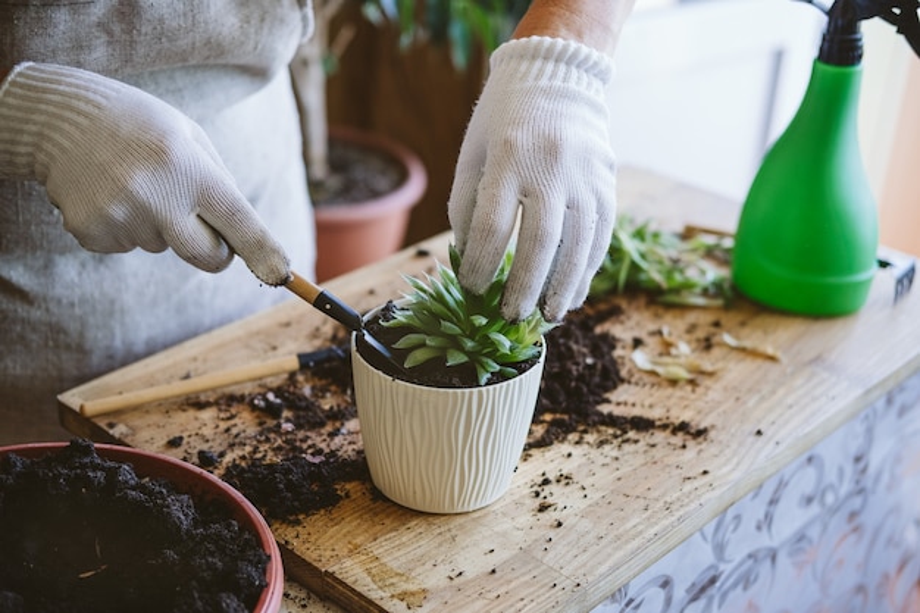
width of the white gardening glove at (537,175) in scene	10.3 cm
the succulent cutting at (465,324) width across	9.8 cm
